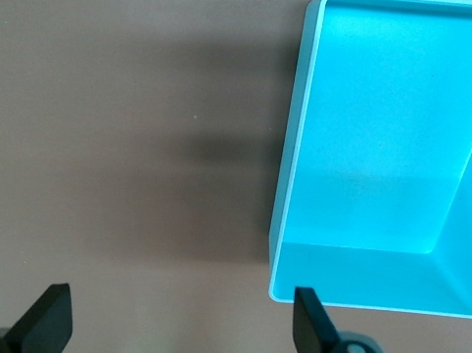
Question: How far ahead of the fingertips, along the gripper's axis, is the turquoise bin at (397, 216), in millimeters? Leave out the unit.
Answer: 310

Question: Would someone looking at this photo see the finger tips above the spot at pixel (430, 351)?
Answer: yes

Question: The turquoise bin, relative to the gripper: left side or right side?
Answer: right

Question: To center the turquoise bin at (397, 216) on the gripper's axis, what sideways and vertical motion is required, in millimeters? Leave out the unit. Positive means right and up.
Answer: (250, -50)

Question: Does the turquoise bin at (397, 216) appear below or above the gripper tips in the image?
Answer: above

